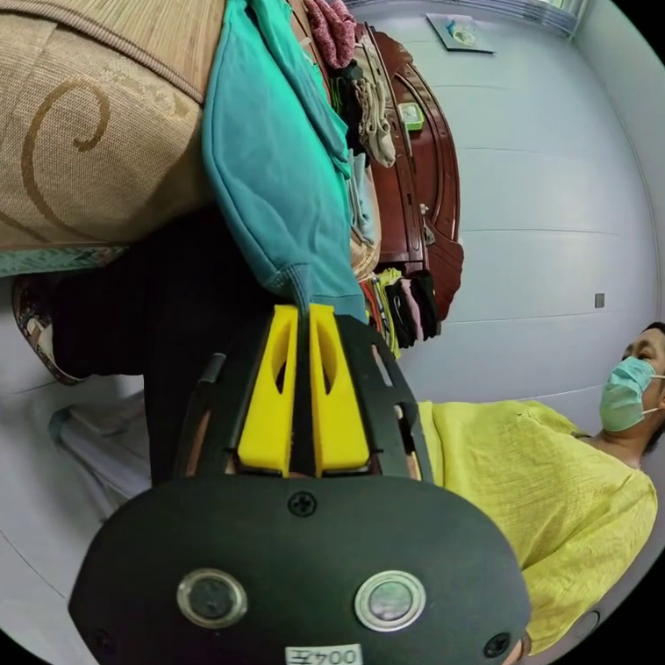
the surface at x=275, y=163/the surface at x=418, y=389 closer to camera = surface at x=275, y=163
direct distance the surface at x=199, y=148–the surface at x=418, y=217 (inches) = 53.5
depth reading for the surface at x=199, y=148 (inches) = 5.3
